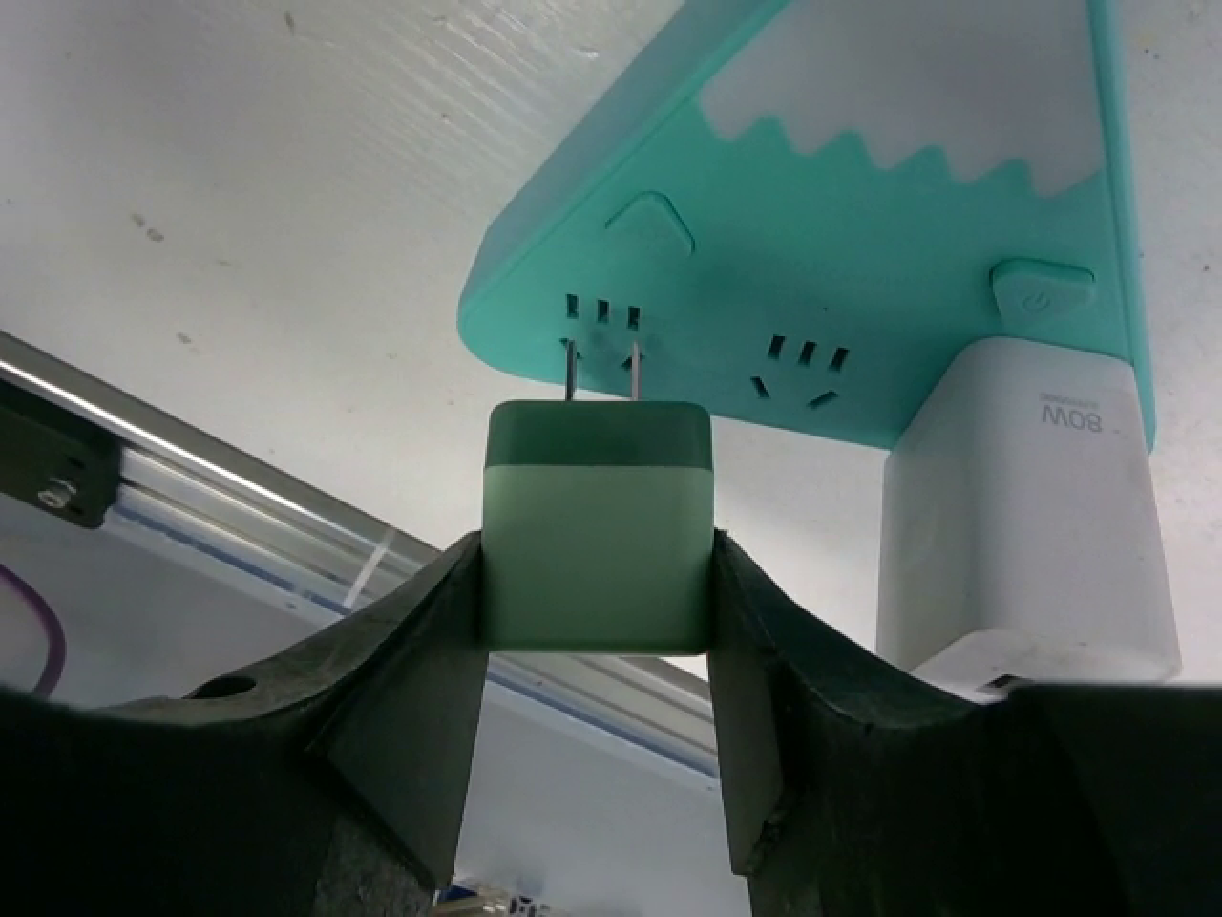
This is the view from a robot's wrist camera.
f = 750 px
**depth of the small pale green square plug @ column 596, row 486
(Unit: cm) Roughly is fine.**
13cm.

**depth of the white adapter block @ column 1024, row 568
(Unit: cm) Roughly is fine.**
11cm.

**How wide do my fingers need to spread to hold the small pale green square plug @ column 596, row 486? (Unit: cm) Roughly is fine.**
4cm.

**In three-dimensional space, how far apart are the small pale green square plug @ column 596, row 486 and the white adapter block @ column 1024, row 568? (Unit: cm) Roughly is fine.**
7cm.

